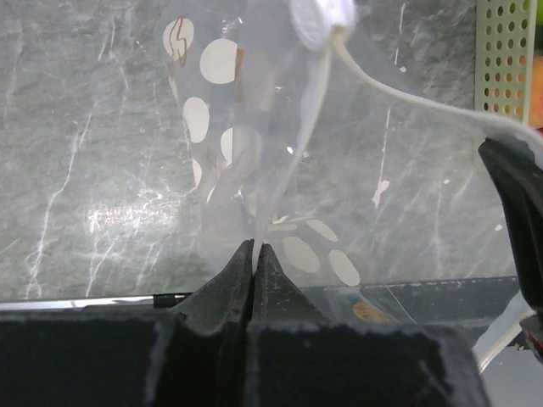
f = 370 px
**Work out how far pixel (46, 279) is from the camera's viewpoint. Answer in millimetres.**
Around 396 mm.

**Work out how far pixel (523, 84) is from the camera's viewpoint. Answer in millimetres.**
Around 324 mm.

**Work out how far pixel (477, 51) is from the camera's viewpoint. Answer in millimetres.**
Around 380 mm.

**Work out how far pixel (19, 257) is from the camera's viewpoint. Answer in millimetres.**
Around 384 mm.

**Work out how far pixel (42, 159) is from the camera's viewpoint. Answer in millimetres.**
Around 357 mm.

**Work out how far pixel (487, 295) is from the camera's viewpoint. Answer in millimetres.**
Around 497 mm.

